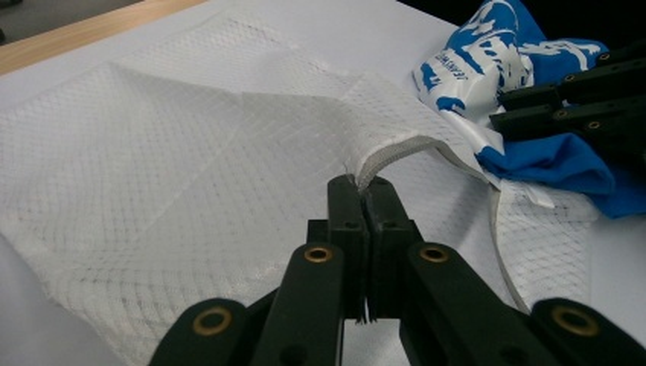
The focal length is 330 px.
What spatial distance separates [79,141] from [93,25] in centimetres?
19.8

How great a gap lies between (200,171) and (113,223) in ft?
0.199

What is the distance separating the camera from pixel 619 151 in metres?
0.185

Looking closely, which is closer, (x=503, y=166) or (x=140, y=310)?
(x=140, y=310)

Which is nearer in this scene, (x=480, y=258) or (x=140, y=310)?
(x=140, y=310)

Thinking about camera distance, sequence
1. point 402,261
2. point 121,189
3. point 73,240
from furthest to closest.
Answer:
point 121,189 > point 73,240 > point 402,261

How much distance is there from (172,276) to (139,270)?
0.063 ft

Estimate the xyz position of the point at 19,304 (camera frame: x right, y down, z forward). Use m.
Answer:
(-0.158, 0.063, 0.171)

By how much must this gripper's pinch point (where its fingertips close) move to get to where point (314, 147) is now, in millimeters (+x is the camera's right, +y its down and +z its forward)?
(-16, -33, 123)

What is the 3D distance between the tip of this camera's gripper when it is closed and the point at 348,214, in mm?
28

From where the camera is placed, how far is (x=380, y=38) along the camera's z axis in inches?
13.54

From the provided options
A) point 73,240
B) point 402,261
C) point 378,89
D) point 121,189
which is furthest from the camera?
point 378,89

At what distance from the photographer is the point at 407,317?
0.242 feet

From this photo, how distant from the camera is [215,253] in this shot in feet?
0.632

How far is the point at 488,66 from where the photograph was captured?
0.236m

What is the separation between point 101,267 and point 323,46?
267 mm

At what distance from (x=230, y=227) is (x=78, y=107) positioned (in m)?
0.173

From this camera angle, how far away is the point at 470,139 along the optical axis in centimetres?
22.1

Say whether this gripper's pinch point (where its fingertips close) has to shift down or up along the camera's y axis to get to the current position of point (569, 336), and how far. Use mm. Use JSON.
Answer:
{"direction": "down", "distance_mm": 17}

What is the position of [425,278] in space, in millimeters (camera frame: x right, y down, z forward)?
(19, 18, 63)

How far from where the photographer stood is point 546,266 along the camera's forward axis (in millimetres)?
194

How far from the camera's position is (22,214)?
0.201 metres

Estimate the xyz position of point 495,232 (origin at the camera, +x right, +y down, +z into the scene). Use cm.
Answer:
(10.7, 3.0, 20.3)

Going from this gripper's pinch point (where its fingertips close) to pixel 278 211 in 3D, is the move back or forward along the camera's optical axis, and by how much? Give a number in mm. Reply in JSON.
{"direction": "forward", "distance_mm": 97}

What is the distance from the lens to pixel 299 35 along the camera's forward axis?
34.1cm

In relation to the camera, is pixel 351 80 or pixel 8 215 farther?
pixel 351 80

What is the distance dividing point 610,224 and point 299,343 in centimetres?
25.1
